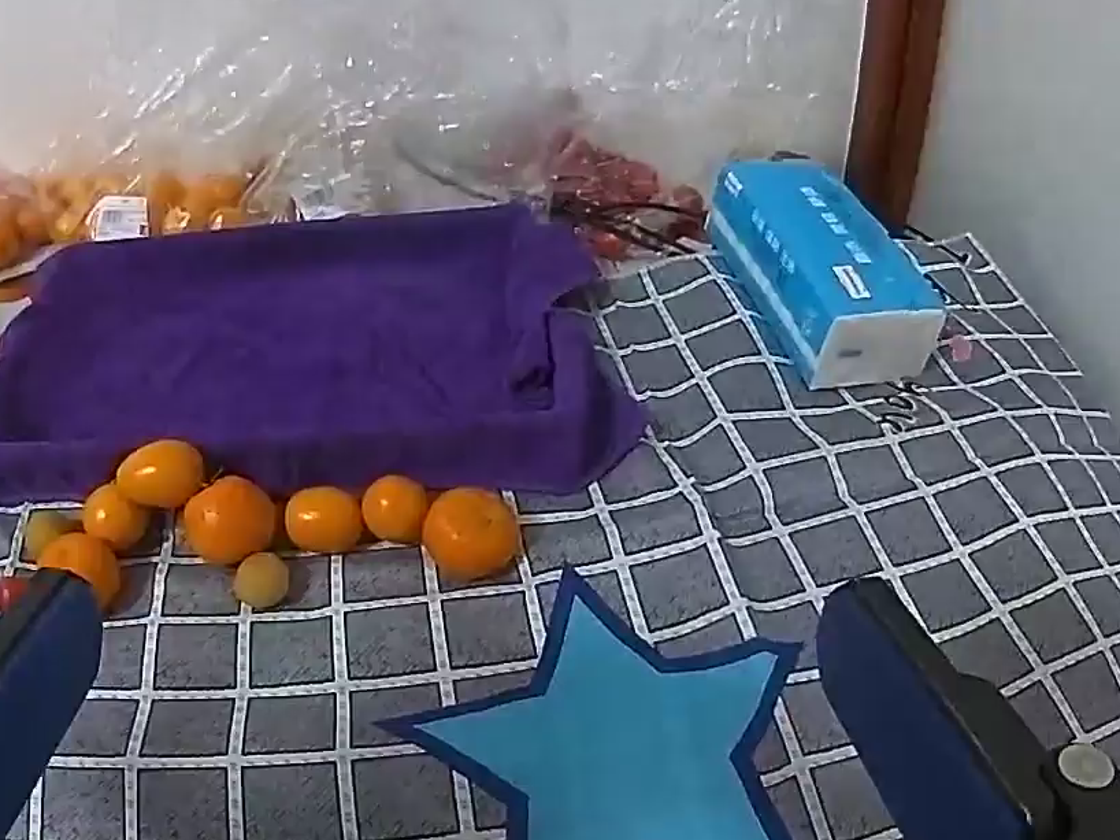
If a person described the blue tissue pack as being to the left of the large orange seen at column 470, row 533 here, did they get it right? no
Sweeping your eyes right to left across the picture, which one do you see second, the blue tissue pack or the large orange seen at column 470, row 533? the large orange
Where should a text box go to avoid covering the purple towel seen at column 356, row 348, left or right? right
